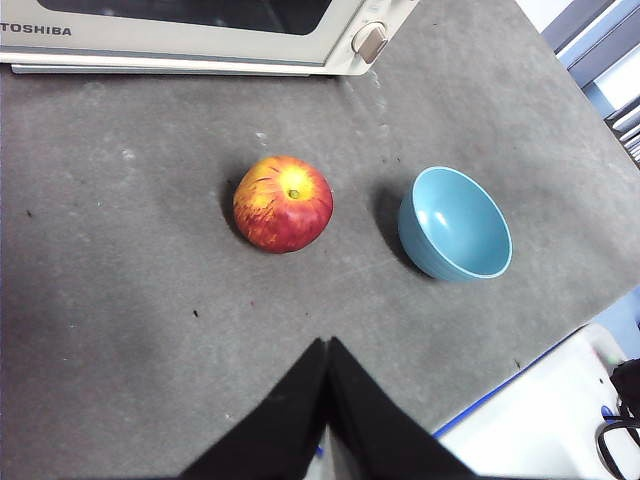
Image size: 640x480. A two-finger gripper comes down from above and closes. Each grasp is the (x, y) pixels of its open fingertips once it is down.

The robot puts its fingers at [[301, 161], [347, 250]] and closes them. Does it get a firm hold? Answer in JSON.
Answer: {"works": false, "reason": "slips"}

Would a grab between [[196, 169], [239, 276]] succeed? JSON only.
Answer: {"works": false, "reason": "misses"}

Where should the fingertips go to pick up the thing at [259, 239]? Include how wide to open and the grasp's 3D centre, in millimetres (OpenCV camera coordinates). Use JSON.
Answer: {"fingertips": [[232, 174], [324, 245]], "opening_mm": 90, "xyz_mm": [-38, -24, 355]}

